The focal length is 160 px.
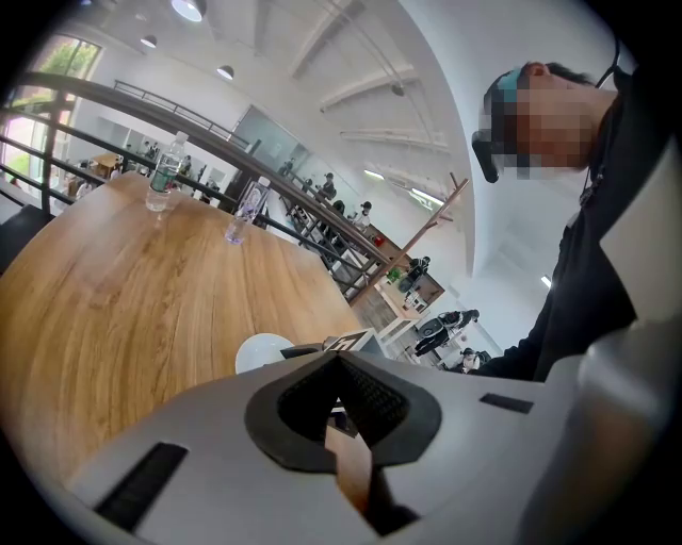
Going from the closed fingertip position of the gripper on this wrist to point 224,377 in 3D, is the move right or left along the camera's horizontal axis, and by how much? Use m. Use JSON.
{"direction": "left", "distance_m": 0.194}

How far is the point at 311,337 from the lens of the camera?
16.10 inches

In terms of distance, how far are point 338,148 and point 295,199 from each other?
5.623 meters

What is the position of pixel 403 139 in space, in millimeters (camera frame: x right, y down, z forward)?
(1446, -2998, 2865)

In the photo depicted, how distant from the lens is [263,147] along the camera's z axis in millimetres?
4034

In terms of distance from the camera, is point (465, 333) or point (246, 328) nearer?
point (246, 328)

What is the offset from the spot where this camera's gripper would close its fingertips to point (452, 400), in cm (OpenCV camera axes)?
(3.6, -0.3, -6.5)

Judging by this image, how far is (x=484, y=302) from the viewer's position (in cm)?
297.5

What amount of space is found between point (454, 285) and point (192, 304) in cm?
454.8

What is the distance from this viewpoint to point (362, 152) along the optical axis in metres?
4.589

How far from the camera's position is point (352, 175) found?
203.42 inches

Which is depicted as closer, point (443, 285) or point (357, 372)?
point (357, 372)

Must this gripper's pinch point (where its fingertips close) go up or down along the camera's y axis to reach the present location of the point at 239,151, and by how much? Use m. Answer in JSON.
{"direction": "up", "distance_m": 0.567}

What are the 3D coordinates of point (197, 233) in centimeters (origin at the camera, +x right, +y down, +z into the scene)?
(-41.2, -11.4, 37.3)

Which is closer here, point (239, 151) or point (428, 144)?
point (239, 151)

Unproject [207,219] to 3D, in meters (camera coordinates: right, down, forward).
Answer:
(-0.446, -0.180, 0.441)

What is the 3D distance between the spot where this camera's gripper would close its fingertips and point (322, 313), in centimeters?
43.3

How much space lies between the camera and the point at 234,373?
8.60 inches

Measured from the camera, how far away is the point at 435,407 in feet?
0.145

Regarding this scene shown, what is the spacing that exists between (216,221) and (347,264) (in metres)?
1.066

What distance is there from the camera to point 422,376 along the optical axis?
6.7cm

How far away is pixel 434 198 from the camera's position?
334.6 centimetres

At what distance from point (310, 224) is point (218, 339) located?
2.771 metres

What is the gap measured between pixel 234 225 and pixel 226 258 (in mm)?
113

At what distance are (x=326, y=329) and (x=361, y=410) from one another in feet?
1.361

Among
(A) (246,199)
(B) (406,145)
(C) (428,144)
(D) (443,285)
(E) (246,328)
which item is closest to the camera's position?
(E) (246,328)

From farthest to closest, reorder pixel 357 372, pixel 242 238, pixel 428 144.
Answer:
pixel 428 144 > pixel 242 238 > pixel 357 372
